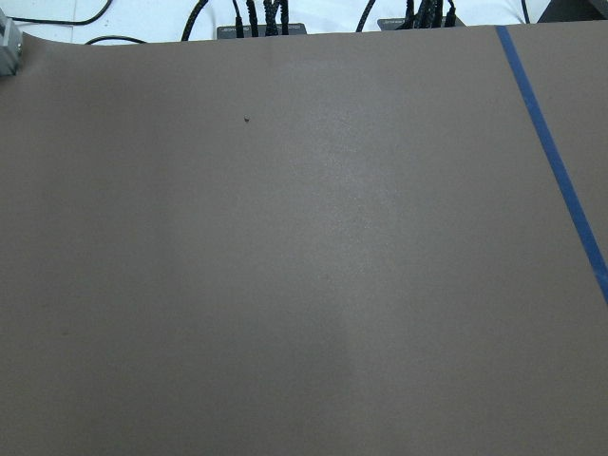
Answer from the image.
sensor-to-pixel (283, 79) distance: 32.9 cm
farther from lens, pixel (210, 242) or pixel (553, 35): pixel (553, 35)
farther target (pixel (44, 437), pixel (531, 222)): pixel (531, 222)
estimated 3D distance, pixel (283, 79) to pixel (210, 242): 14.0 cm
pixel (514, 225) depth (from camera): 29.0 cm
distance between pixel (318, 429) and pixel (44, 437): 14.0 cm
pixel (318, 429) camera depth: 23.2 cm
